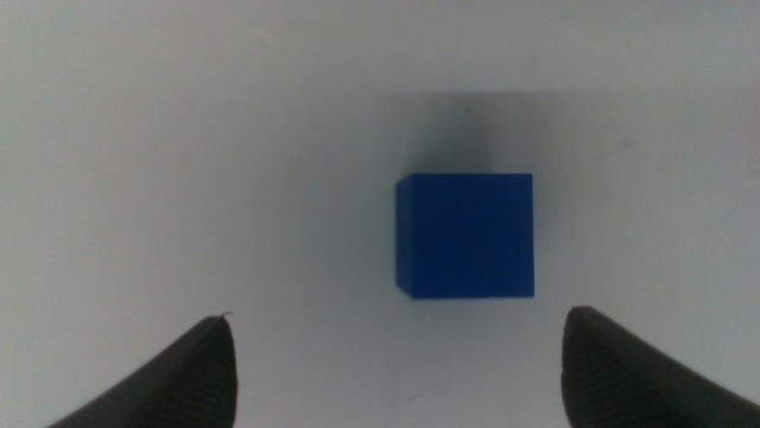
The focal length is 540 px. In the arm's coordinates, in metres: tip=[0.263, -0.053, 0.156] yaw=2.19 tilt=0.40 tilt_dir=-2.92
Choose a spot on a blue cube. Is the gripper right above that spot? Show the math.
Blue cube: at (463, 212)
Spot straight below the gripper: (342, 282)
Error right in the picture: about 0.045 m
Error up in the picture: about 0.032 m
Picture right, in the arm's axes = (cos(yaw), sin(yaw)) = (cos(2.19), sin(2.19)) = (-0.580, 0.814)
Picture up, in the arm's axes = (-sin(yaw), cos(yaw)) = (-0.814, -0.580)
Move = error right * picture right + error up * picture up = 0.045 * (-0.580, 0.814) + 0.032 * (-0.814, -0.580) = (-0.052, 0.018) m
Target = tip + move = (0.263, -0.053) + (-0.052, 0.018) = (0.211, -0.035) m
Length of the move = sqrt((-0.052)^2 + 0.018^2) = 0.055 m
Lined up (within 0.02 m)? 0.055 >= 0.02, so no
